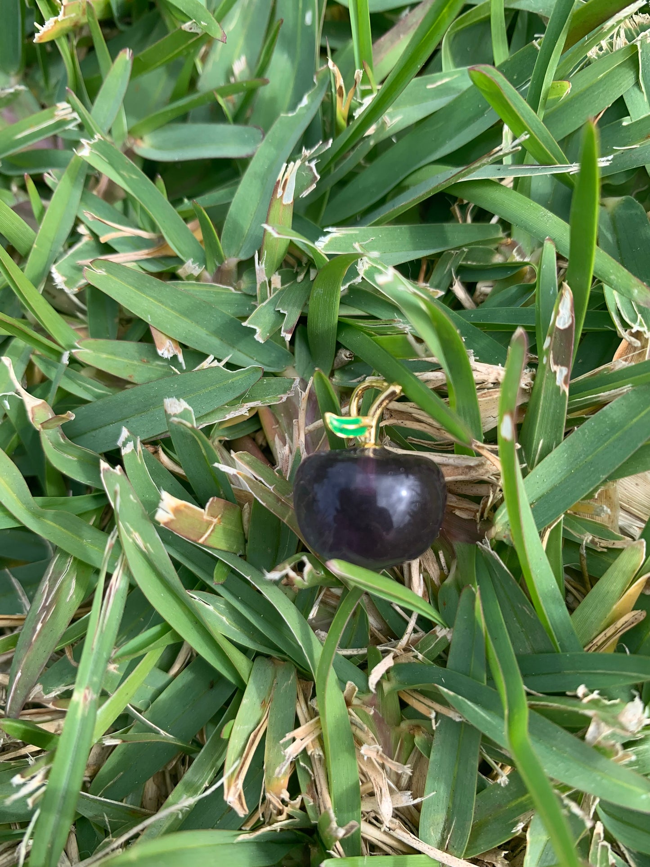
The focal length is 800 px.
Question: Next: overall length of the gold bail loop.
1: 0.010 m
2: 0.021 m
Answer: 1

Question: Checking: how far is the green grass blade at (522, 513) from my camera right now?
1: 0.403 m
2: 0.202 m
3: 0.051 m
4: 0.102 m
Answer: 4

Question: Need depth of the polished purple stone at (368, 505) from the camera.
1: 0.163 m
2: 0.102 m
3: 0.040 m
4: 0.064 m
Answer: 2

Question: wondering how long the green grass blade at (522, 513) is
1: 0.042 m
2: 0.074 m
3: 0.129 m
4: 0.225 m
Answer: 1

